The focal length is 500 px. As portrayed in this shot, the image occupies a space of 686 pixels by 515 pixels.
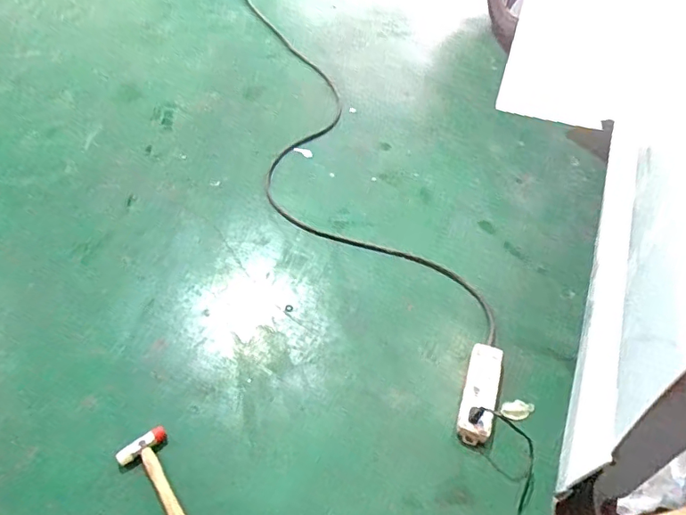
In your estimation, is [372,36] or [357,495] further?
[372,36]

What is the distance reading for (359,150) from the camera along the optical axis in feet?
4.142

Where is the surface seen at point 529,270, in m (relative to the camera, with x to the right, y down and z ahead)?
(0.407, 0.028, 1.083)

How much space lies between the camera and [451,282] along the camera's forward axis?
1.048m

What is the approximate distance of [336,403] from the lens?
857 millimetres

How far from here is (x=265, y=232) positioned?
1.069m

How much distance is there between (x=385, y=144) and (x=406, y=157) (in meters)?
0.069

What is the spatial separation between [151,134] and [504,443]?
1.044 meters

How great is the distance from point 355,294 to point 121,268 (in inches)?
18.97

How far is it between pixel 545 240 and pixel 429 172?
31.2 centimetres

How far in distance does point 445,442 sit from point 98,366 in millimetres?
600

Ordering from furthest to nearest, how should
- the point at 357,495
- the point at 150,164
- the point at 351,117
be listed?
the point at 351,117
the point at 150,164
the point at 357,495

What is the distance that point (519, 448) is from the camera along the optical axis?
0.795 metres

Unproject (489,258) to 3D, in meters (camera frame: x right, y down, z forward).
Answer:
(0.323, 0.003, 1.092)

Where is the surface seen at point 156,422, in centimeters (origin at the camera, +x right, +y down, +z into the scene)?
(-29.7, 26.3, 78.9)

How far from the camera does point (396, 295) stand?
3.333ft

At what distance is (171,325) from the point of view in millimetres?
909

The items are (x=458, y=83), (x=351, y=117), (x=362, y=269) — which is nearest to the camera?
(x=362, y=269)

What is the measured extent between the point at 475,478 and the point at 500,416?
106 mm

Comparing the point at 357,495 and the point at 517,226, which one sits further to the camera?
the point at 517,226

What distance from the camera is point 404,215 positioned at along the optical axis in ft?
3.734

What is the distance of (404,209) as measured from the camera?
1.144m

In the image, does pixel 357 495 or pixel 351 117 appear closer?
pixel 357 495
